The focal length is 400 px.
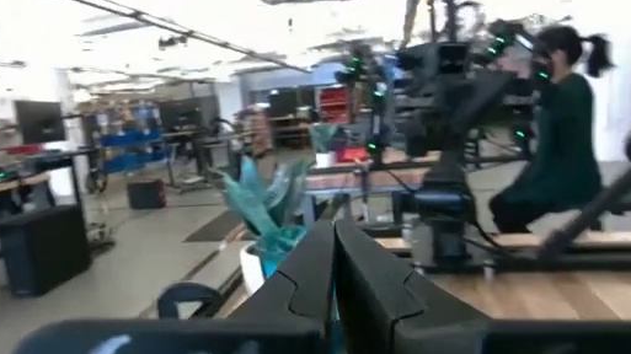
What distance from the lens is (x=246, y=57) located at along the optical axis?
5.26 meters

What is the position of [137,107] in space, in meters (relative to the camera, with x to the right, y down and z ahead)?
(-2.401, -0.934, 5.233)

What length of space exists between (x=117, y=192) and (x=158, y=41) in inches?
83.51

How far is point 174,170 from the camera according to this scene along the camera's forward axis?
17.866 feet

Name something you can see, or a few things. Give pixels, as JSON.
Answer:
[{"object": "seated person", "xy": [555, 130]}]

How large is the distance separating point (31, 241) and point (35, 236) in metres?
0.05

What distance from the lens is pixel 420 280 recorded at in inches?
2.83

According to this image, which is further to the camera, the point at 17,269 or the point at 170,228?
the point at 170,228

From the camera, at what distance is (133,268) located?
3.45m

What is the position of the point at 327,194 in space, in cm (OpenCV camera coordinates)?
(5.4, 8.2, 186.0)

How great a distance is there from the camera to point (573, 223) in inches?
25.46

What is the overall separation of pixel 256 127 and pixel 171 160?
1.29 metres

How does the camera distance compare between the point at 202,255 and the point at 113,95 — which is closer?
the point at 202,255

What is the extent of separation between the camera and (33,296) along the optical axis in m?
3.04

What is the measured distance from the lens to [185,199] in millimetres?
5720

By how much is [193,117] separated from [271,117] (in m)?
1.08

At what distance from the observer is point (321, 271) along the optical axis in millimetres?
75

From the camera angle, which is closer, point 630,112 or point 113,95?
point 630,112
